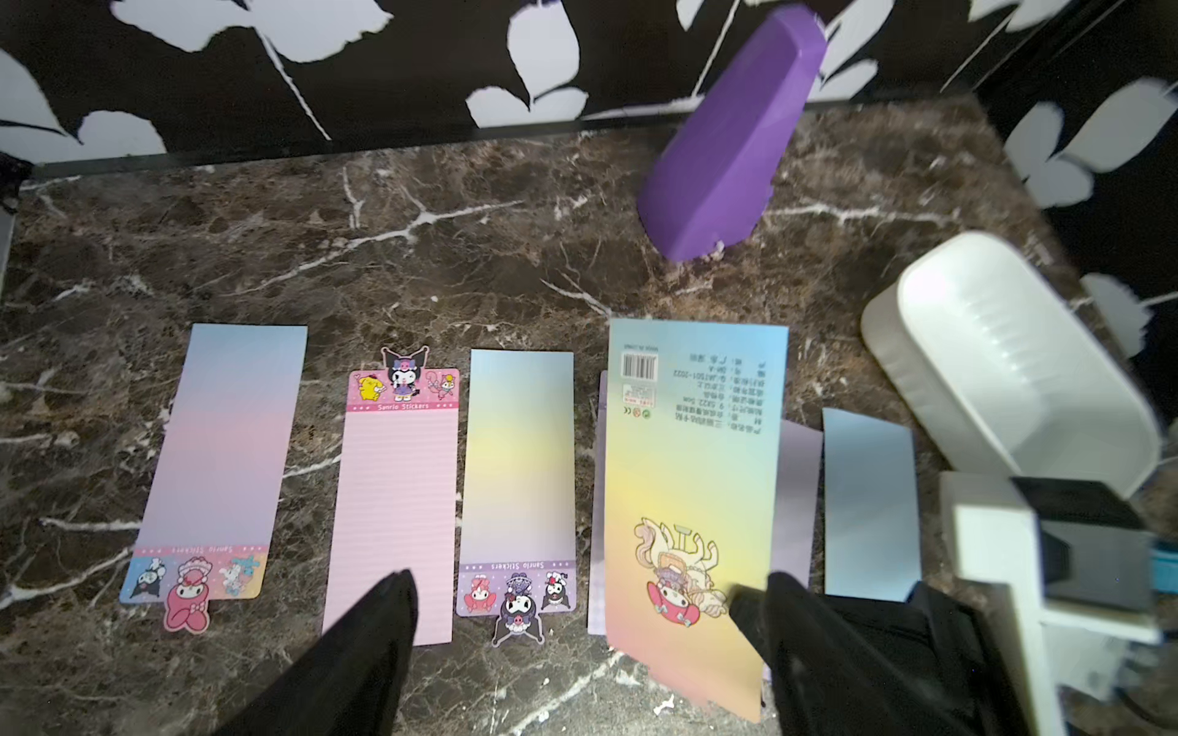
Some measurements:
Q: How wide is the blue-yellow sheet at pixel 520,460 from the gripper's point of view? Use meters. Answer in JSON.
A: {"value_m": 0.095}
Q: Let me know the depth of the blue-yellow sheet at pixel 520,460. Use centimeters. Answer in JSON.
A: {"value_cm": 36.3}
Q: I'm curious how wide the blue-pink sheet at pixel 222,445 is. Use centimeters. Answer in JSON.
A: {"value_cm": 9.8}
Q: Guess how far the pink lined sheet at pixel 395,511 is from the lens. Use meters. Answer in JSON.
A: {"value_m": 0.339}
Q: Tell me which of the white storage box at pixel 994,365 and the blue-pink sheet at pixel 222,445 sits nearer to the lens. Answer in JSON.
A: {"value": "blue-pink sheet"}
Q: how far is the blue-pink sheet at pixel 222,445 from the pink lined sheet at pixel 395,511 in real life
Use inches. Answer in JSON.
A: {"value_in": 5.9}
